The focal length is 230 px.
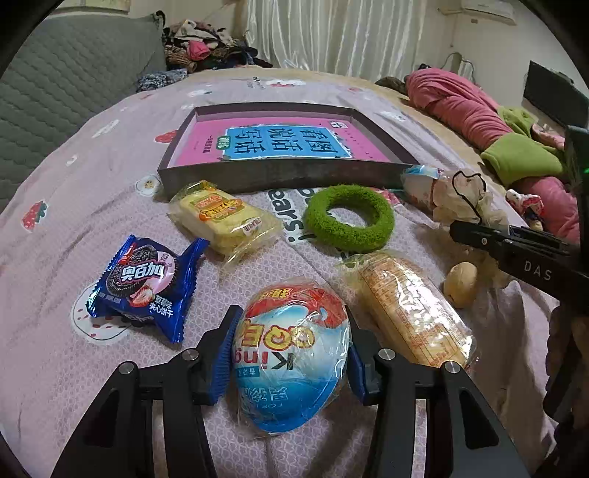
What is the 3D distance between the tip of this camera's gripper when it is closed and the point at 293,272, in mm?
31

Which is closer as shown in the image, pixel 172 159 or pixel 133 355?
pixel 133 355

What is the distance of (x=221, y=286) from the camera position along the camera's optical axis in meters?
0.141

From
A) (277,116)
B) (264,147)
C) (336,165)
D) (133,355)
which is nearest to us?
(133,355)

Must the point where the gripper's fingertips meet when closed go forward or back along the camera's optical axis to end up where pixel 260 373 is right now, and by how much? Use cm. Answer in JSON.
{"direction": "back", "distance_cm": 5.9}

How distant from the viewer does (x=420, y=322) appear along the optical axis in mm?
101

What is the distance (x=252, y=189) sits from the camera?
0.225m

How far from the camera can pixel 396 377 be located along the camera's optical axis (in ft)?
0.206

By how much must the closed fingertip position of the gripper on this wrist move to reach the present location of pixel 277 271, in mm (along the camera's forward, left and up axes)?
(23, 9, 22)

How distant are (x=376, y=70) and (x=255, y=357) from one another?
10.425 feet

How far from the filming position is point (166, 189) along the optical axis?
20.1 cm

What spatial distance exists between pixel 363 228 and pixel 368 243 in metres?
0.012

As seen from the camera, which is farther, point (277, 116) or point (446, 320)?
point (277, 116)

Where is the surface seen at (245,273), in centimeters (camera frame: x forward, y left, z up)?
(15.0, 3.1, -1.4)

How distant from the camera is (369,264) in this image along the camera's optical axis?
0.128m

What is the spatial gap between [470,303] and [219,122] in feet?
1.381

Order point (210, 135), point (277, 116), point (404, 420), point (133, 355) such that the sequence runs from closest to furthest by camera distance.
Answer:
point (404, 420) < point (133, 355) < point (210, 135) < point (277, 116)

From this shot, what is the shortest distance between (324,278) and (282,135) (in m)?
0.250

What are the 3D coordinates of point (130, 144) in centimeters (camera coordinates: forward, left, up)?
(27.5, 26.7, 17.8)

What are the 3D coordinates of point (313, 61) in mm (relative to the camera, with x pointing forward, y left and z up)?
(1805, -237, 2061)

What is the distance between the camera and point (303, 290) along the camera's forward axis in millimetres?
96

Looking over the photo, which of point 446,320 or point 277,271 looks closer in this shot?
point 446,320

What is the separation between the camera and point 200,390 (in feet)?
0.199

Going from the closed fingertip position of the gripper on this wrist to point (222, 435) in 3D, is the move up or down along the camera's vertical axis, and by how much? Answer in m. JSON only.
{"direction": "down", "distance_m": 0.055}

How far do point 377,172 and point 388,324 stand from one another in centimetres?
18.7

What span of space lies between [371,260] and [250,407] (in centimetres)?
10.2

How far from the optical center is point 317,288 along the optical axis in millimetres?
101
